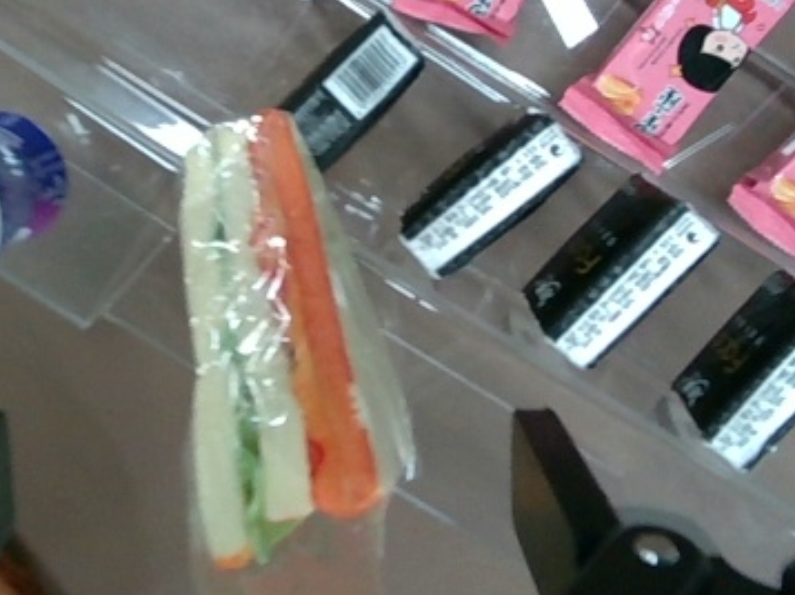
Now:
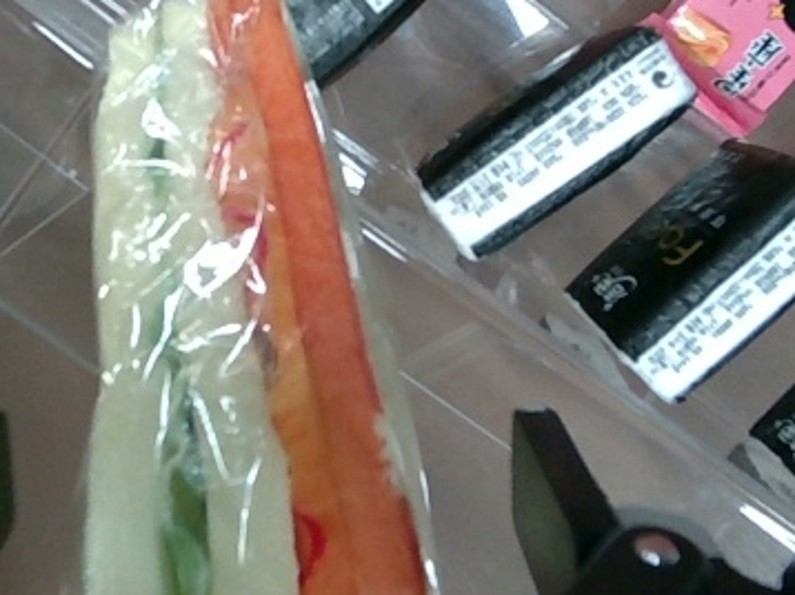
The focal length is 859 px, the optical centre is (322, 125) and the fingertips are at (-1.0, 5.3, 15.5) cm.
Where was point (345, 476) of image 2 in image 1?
[334, 418]
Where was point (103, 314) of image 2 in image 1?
[195, 334]
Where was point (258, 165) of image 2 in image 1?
[280, 239]
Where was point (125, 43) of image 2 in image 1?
[195, 161]
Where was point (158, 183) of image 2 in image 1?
[221, 254]
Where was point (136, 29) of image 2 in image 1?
[201, 155]
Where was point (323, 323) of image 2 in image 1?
[320, 334]
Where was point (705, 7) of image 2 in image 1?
[620, 72]
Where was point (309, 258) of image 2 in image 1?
[311, 296]
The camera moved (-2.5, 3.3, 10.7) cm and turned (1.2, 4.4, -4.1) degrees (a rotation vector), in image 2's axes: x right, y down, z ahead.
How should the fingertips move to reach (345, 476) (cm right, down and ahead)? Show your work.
Same point in image 1: (334, 418)
Lens distortion: small
Corrected for the turn = (334, 418) rotated by (-1.2, -4.4, 4.1) degrees = (246, 437)
Shift in x = 246 - 345 = -99 px
Pixels from centre = 246 - 322 = -76 px
Depth = (focal length * move right - pixels from centre * move ahead) / shift = (859 * (-2.5) - (-76) * 10.7) / (-99) = (-2147.5 - (-813.2)) / (-99) = -1334.3 / (-99) = 13.5 cm
Right of the camera = (x - centre x) * depth / focal length = (345 - 322) * 13.5 / 859 = 0.4 cm
Down from the camera = (y - centre y) * depth / focal length = (476 - 125) * 13.5 / 859 = 5.5 cm
Offset = (right, down, depth) - fingertips = (0.4, 5.5, 13.5) - (-1.0, 5.3, 15.5) = (1.4, 0.2, -2.0) cm
Between the fingers? yes
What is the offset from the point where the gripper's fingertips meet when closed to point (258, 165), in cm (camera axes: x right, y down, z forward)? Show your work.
Same point in image 1: (280, 239)
Lens distortion: small
Corrected for the turn = (280, 239) rotated by (-1.2, -4.4, 4.1) degrees = (205, 253)
Shift in y = 253 - 165 = 88 px
Pixels from centre = 253 - 125 = 128 px
Depth = (focal length * move down - pixels from centre * move ahead) / shift = (859 * 3.3 - 128 * 10.7) / 88 = (2834.7 - 1369.6) / 88 = 1465.1 / 88 = 16.6 cm
Right of the camera = (x - centre x) * depth / focal length = (258 - 322) * 16.6 / 859 = -1.2 cm
Down from the camera = (y - centre y) * depth / focal length = (165 - 125) * 16.6 / 859 = 0.8 cm
Offset = (right, down, depth) - fingertips = (-1.2, 0.8, 16.6) - (-1.0, 5.3, 15.5) = (-0.2, -4.5, 1.1) cm
Between the fingers? no
